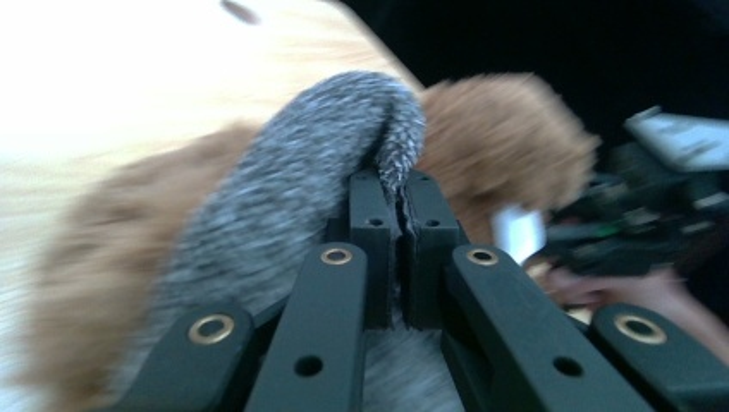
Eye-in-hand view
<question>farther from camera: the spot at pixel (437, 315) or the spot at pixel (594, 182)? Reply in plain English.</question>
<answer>Looks like the spot at pixel (594, 182).</answer>
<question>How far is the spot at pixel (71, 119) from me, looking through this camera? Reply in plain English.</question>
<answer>21.8 centimetres from the camera.</answer>
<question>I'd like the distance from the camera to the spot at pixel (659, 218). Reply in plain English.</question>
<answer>It's roughly 21.7 centimetres from the lens.</answer>
